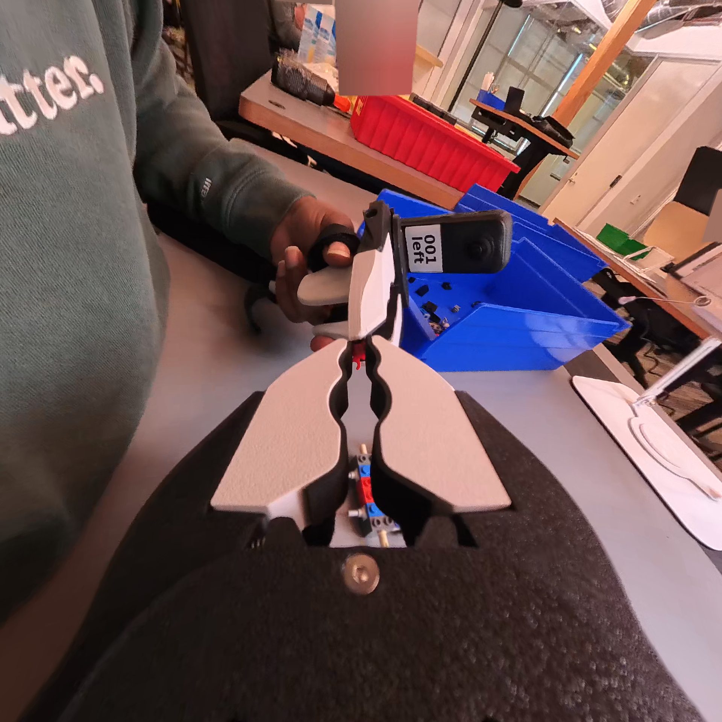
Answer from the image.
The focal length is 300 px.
Give the depth of the spot at column 431, row 158 relative to the camera. Report lengths in inches. Roughly is fine. Reply in plain English.
It's roughly 29 inches from the lens.
Give the depth of the spot at column 372, row 172 relative to the camera. Report lengths in inches. Roughly is fine. Reply in plain English.
It's roughly 26 inches from the lens.
Give the depth of the spot at column 681, row 81 relative to the camera. Report lengths in inches. Roughly is fine. Reply in plain English.
It's roughly 144 inches from the lens.
Give the depth of the spot at column 357, row 162 relative to the camera. Report lengths in inches. Roughly is fine. Reply in plain English.
It's roughly 26 inches from the lens.
